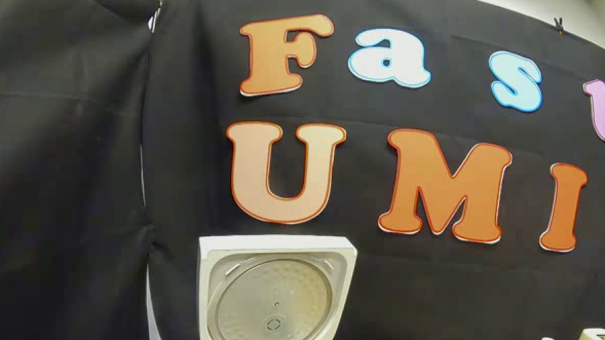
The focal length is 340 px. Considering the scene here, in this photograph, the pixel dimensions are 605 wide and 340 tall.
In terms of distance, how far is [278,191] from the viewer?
0.912 meters

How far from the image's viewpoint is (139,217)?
93.7 centimetres

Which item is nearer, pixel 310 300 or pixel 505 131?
pixel 310 300

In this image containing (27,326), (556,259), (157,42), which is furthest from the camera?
(157,42)

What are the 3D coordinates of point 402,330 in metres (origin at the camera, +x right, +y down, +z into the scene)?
(0.301, 0.519, 0.822)

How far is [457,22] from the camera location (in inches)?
35.76

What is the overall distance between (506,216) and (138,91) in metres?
1.202

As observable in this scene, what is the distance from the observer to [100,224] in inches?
29.54

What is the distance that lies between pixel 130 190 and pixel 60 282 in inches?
16.04

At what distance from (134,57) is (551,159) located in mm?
1339

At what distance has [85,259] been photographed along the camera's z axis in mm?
670

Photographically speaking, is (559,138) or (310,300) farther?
(559,138)

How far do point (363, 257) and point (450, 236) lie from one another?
259 mm

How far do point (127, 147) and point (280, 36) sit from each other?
597 millimetres

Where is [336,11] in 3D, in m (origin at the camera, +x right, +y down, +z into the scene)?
(0.104, -0.599, 0.959)

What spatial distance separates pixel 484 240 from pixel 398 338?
1.379 feet

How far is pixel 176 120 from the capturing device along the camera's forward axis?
3.207 feet

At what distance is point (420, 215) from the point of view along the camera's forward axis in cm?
85.2

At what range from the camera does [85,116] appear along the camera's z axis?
709 mm

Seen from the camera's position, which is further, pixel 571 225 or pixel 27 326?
pixel 571 225

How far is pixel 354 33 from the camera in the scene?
0.941m

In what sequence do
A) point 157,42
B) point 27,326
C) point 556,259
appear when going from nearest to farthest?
point 27,326 < point 556,259 < point 157,42

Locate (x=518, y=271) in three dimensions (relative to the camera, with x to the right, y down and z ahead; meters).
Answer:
(0.659, 0.302, 0.794)
